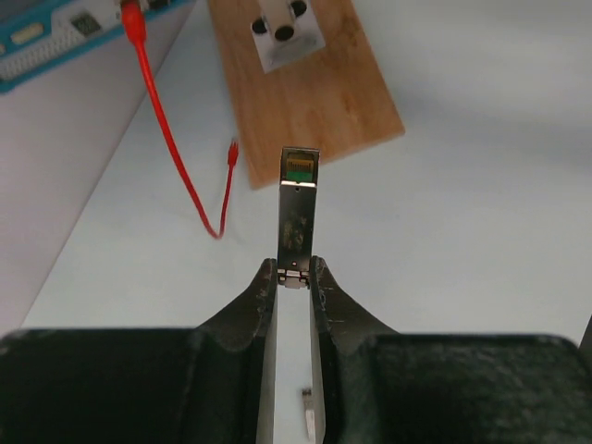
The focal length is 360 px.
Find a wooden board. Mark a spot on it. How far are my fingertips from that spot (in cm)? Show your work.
Where the fingertips would meet: pixel (294, 267), depth ≈ 14.9 cm
Wooden board: pixel (327, 101), depth ≈ 50.1 cm
Forward = object depth − fingertip depth = 50.1 − 14.9 = 35.2 cm
Right of the fingertips ≈ 4.2 cm
Down from the fingertips ≈ -18.9 cm
Total distance = √(forward² + right² + down²) = √(35.2² + 4.2² + (-18.9)²) = 40.2 cm
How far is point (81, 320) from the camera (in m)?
0.547
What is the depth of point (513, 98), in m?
0.447
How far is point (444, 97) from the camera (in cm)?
47.0
